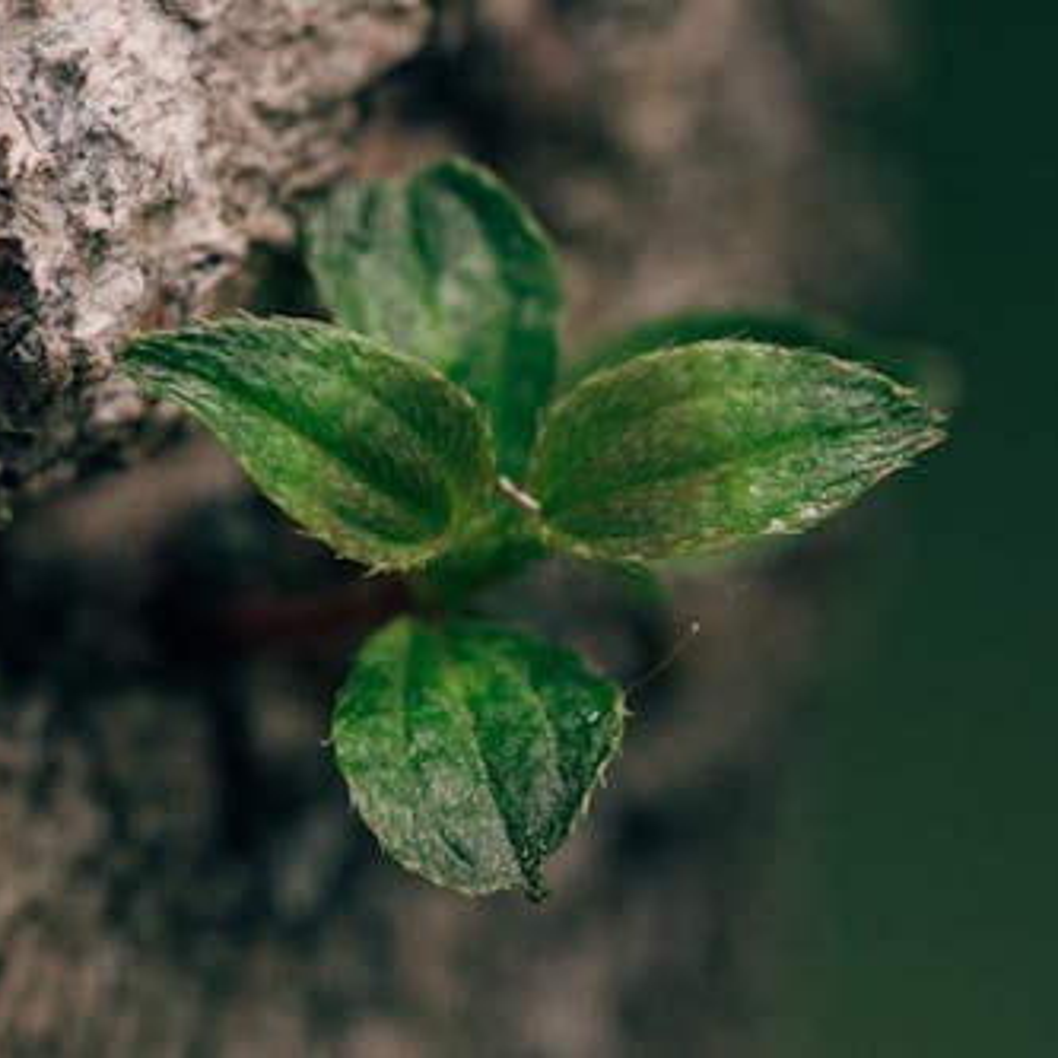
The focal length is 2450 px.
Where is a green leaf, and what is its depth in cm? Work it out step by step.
Position in the image: (716, 449)
Endpoints: (529, 484), (938, 414)
Apparent size = sqrt((938 - 529)^2 + (484 - 414)^2) = 415 px
Real size: about 2.0 cm
Depth = focal length * real size / apparent size = 2450 * 2.0 / 415 = 11.8 cm
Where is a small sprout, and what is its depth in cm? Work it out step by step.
Position in the image: (506, 487)
Endpoints: (500, 888), (513, 201)
Apparent size = sqrt((513 - 500)^2 + (888 - 201)^2) = 687 px
Real size: about 3.3 cm
Depth = focal length * real size / apparent size = 2450 * 3.3 / 687 = 11.8 cm
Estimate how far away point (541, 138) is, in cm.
15.5
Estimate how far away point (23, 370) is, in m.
0.117
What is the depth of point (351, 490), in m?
0.118
